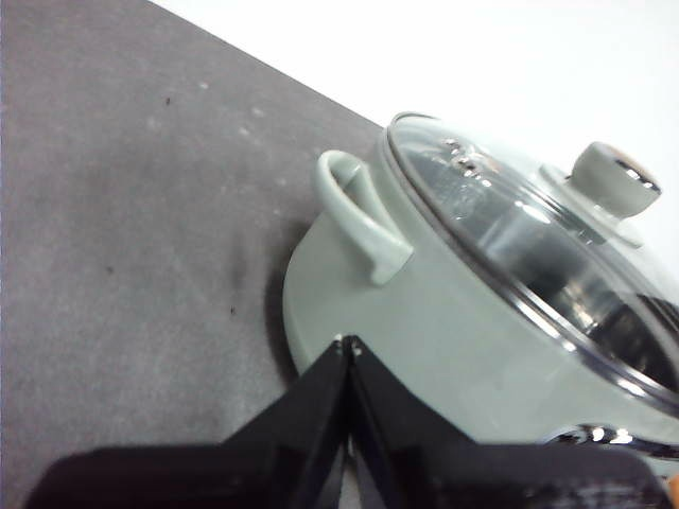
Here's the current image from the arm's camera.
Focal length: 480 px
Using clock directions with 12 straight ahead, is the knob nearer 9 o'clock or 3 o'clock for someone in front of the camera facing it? 9 o'clock
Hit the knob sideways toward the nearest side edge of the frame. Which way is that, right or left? right
